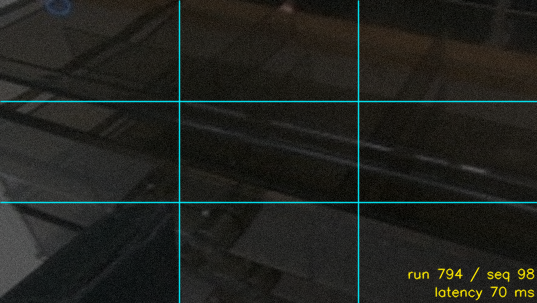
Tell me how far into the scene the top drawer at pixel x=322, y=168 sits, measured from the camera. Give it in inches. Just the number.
5.2
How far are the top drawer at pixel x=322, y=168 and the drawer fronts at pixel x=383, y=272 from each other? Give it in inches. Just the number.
1.2
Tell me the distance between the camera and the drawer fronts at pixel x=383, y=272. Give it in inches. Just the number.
5.2
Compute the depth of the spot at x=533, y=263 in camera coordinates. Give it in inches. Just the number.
4.3
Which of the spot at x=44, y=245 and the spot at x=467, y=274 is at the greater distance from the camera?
spot at x=44, y=245
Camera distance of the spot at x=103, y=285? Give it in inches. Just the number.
2.7
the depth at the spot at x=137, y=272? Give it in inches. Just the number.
3.1
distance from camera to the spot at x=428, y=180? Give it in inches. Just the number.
4.6
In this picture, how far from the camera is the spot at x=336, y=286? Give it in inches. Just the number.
5.7
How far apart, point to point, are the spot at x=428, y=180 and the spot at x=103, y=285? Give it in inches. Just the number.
3.0
